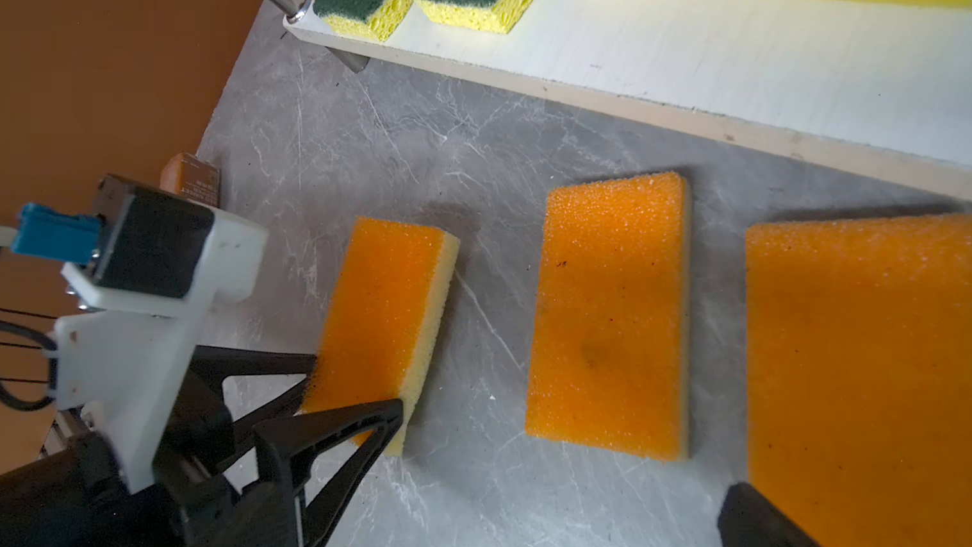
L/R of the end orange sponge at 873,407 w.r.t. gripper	right
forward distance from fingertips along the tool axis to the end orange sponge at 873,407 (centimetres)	4.1
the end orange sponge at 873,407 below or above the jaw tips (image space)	above
